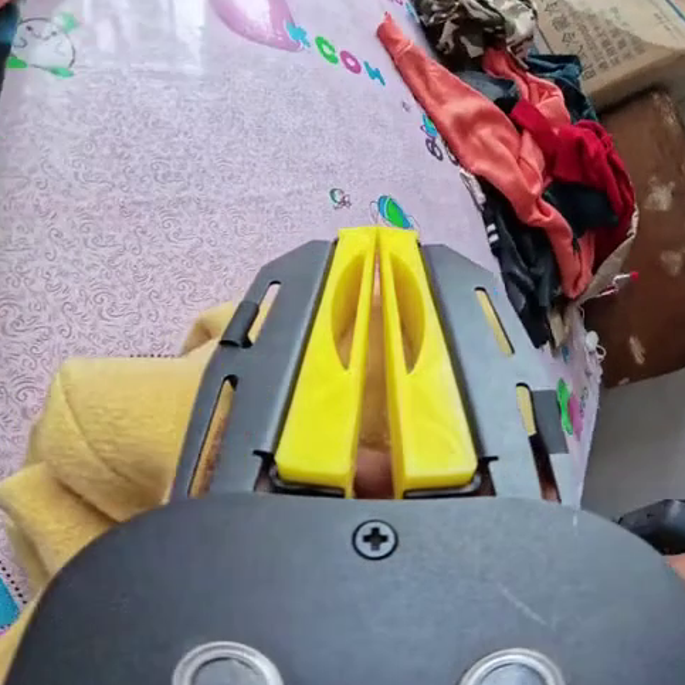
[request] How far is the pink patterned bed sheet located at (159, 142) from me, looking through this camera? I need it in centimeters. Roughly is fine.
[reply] I'd say 21 centimeters.
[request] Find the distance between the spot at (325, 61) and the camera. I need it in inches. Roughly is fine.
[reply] Roughly 15 inches from the viewpoint.
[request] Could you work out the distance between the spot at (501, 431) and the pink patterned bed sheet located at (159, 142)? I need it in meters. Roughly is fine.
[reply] My estimate is 0.25 meters.
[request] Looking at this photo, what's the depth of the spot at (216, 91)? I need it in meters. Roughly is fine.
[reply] The camera is 0.25 meters from the spot at (216, 91).
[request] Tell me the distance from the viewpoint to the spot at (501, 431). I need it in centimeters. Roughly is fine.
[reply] Its depth is about 7 centimeters.
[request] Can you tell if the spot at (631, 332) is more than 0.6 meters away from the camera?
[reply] yes
